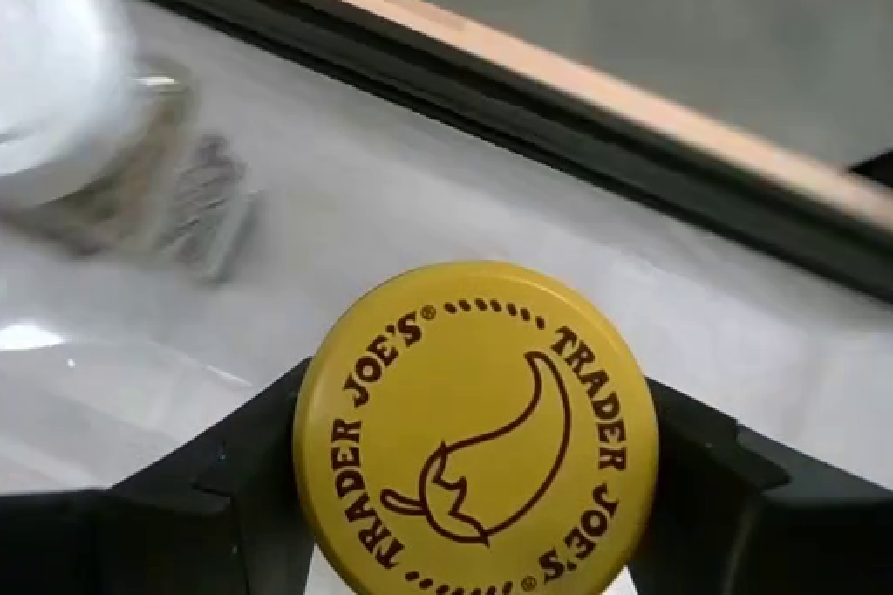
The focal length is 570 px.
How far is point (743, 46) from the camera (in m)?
0.811
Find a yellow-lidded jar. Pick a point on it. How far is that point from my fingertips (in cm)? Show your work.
Where the fingertips would meet: pixel (463, 380), depth ≈ 10.9 cm
Yellow-lidded jar: pixel (477, 423), depth ≈ 7.2 cm
Ahead = object depth - fingertip depth = 7.2 - 10.9 = -3.7 cm
Right of the fingertips ≈ -0.2 cm
Down from the fingertips ≈ -0.1 cm
Total distance = sqrt(ahead^2 + right^2 + down^2) = sqrt((-3.7)^2 + (-0.2)^2 + (-0.1)^2) = 3.7 cm
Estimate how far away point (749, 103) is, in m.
0.791
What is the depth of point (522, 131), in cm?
20.9
